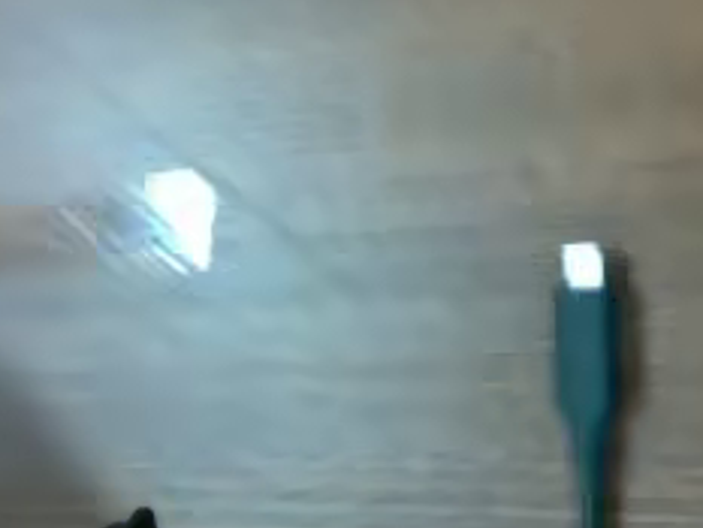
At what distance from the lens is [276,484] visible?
202 mm

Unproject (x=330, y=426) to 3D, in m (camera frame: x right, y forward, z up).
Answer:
(-0.003, 0.197, -0.031)

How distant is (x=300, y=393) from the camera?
7.91 inches

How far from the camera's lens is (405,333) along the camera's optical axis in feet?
0.627

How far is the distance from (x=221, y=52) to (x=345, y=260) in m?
0.054

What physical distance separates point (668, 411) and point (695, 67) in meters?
0.062

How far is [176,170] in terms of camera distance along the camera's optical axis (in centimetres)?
21.9

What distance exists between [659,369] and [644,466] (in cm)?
1.7

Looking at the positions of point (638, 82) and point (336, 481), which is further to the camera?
point (336, 481)

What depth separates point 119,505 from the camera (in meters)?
0.218

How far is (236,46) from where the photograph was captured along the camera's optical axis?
0.705 ft

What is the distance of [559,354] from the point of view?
0.174m

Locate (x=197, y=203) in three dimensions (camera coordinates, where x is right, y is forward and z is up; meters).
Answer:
(-0.030, 0.216, 0.013)

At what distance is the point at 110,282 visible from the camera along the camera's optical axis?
0.224 m

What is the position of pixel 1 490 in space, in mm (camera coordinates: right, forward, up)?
(-72, 232, -48)

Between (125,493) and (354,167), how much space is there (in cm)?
8.2

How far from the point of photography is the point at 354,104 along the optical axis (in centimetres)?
20.0

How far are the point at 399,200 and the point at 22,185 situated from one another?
0.092 meters
